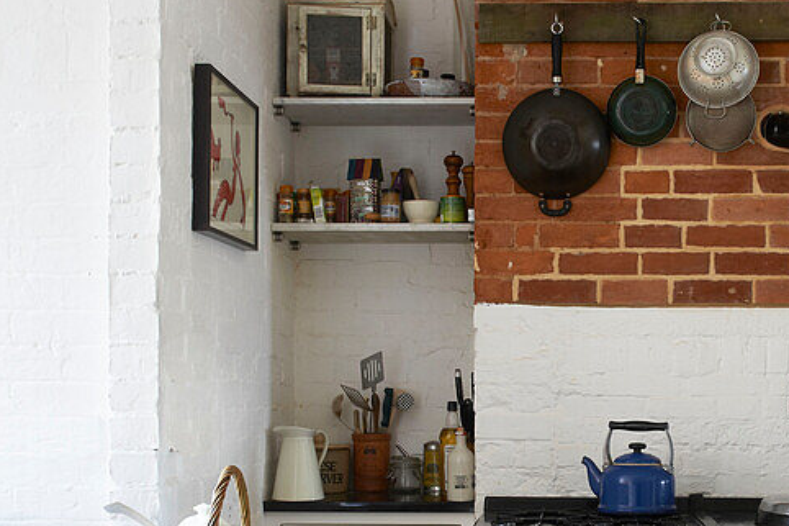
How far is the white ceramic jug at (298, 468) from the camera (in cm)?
374.2
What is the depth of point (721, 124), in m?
3.564
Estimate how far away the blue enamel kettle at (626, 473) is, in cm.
327.3
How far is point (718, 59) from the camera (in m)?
3.439
